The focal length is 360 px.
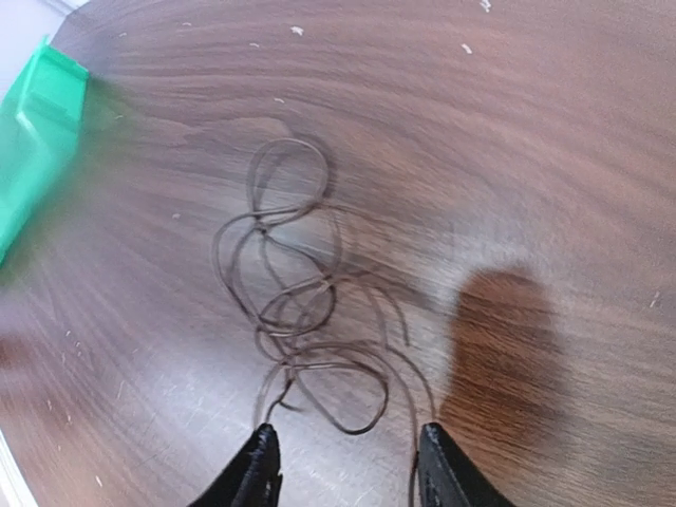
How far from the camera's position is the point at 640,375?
98 millimetres

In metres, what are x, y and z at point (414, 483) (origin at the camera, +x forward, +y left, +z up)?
(0.122, -0.029, -0.094)

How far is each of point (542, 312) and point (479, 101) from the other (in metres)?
0.09

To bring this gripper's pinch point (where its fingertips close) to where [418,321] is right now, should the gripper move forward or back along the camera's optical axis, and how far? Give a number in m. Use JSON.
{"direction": "forward", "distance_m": 0.044}

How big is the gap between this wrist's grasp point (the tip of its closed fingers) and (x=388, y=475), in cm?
5.4

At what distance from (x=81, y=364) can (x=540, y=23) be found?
375mm

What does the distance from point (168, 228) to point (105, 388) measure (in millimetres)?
128

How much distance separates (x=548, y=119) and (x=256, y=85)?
0.16m

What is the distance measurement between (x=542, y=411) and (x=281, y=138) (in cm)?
17.3

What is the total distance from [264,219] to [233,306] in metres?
0.05

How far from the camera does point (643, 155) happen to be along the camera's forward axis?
0.11 meters

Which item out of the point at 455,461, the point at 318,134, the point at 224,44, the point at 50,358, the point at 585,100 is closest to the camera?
the point at 455,461

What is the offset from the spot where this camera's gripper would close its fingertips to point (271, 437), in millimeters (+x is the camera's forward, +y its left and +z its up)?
(-8, 20, 6)

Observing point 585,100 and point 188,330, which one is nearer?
point 585,100

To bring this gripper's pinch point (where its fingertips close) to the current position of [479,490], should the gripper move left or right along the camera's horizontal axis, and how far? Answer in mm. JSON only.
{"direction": "right", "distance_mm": 26}

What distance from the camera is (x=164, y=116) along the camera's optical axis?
22.7 cm

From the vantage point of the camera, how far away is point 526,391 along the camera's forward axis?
115 millimetres

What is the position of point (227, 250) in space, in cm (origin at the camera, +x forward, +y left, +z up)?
(17.8, 5.9, 0.0)

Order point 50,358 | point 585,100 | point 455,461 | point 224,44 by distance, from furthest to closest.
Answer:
point 50,358
point 224,44
point 585,100
point 455,461

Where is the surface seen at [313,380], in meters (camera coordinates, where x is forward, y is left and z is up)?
(0.147, 0.013, -0.056)

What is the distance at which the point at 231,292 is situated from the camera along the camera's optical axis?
172mm

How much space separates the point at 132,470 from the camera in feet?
0.60

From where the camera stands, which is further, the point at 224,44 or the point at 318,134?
the point at 224,44

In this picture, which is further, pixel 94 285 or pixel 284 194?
pixel 94 285

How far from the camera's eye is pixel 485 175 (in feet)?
0.45

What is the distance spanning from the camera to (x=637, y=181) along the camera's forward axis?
0.11m

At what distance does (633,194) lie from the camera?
11.0cm
